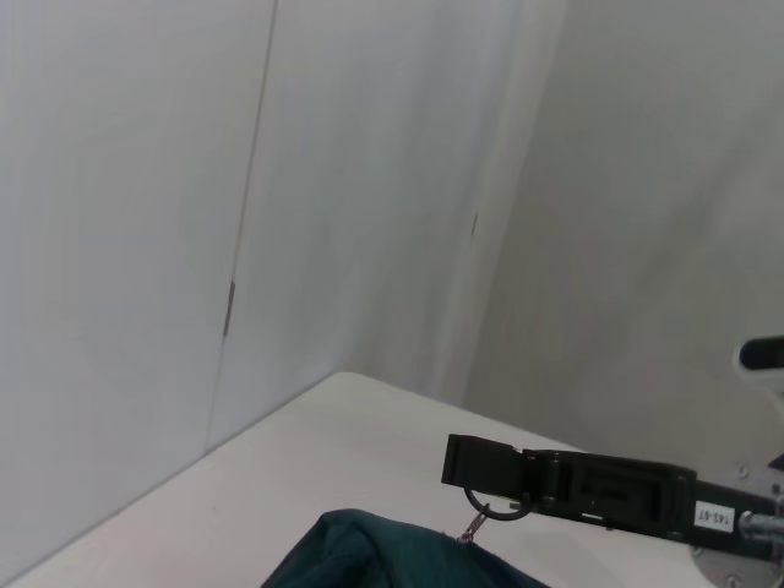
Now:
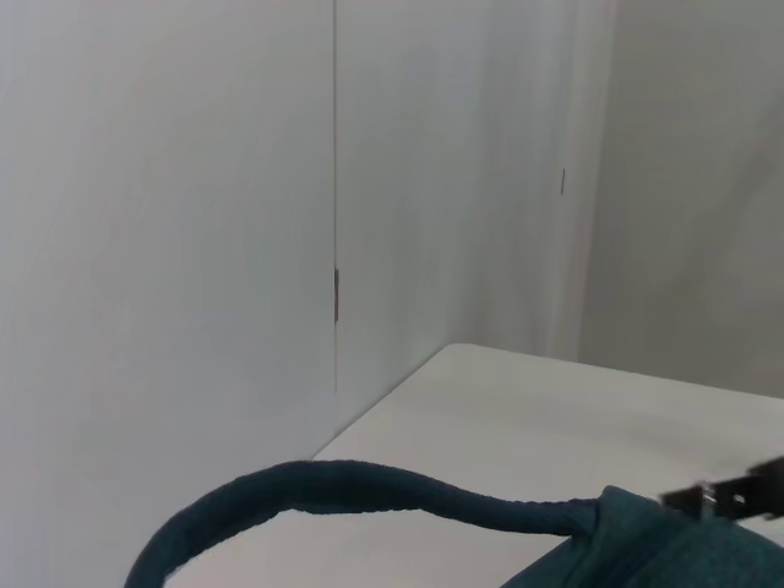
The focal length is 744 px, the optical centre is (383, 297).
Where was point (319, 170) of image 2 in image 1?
[231, 180]
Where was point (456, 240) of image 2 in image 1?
[361, 269]
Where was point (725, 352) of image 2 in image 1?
[596, 412]
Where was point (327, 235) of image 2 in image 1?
[229, 248]
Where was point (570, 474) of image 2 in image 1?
[435, 525]
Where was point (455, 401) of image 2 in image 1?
[333, 433]
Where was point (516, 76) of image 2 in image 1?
[444, 118]
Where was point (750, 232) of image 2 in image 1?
[635, 302]
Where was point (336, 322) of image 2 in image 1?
[223, 338]
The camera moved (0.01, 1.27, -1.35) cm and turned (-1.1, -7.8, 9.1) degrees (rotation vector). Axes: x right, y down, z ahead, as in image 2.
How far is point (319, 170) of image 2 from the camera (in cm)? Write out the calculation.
Same point in image 1: (231, 180)
Lens distortion: small
Corrected for the turn = (231, 180) rotated by (1.1, 7.8, -9.1) degrees = (316, 185)
Parallax in y = 185 - 170 = 15 px
Pixels from centre = 185 - 297 = -112 px
Depth = (focal length × move down - pixels from centre × move ahead) / parallax = (744 × 1.27 - (-112) × (-1.35)) / 15 = (944.88 - 151.2) / 15 = 793.68 / 15 = 52.9 cm
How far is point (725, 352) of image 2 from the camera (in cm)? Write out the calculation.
Same point in image 1: (596, 412)
Lens distortion: small
Corrected for the turn = (596, 412) rotated by (1.1, 7.8, -9.1) degrees = (725, 358)
Parallax in y = 358 - 352 = 6 px, too small to triangulate
Depth by eye ≈ 154.2 cm
